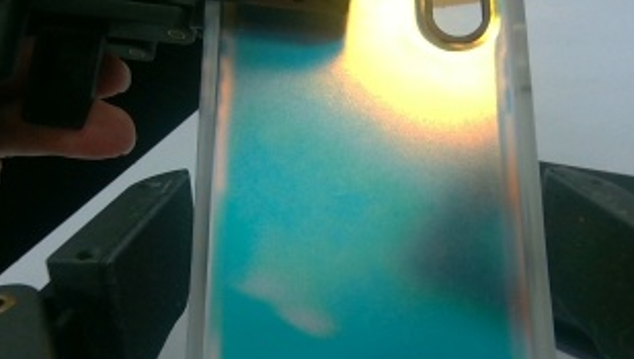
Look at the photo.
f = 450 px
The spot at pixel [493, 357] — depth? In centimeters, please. 7.8 centimeters
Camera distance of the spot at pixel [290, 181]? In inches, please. 3.5 inches
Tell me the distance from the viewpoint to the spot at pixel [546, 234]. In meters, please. 0.086 meters
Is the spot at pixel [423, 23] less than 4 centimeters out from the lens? No
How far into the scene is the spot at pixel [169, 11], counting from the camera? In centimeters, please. 12.0 centimeters
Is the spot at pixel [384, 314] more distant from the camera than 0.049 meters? Yes
